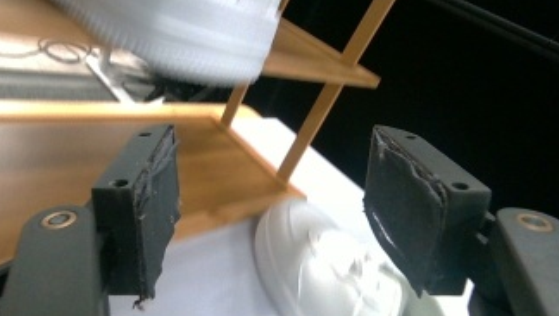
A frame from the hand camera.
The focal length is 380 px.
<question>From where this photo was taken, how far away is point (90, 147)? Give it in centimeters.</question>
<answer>40.0 centimeters.</answer>
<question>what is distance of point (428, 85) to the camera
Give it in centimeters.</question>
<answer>Depth: 120.5 centimeters.</answer>
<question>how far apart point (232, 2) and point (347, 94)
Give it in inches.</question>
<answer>It comes to 47.1 inches.</answer>
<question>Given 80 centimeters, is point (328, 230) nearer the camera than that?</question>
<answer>Yes.</answer>
